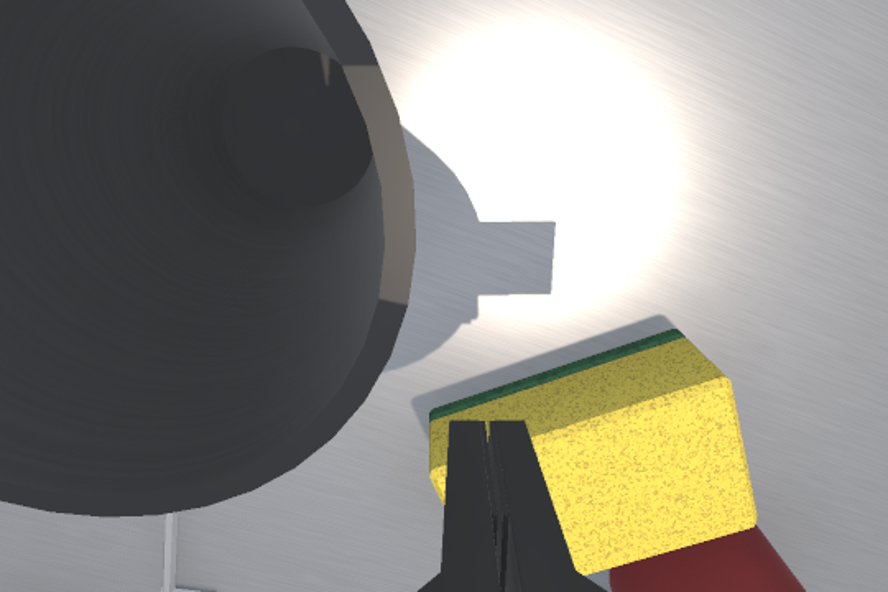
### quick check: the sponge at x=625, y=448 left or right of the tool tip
right

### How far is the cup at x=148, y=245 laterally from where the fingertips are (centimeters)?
6.9 cm to the left

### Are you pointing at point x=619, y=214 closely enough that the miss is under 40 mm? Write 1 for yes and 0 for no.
0

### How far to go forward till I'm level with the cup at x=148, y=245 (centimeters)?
0.5 cm

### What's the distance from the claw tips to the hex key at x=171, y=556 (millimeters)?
160 mm

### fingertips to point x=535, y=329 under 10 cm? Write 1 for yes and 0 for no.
1

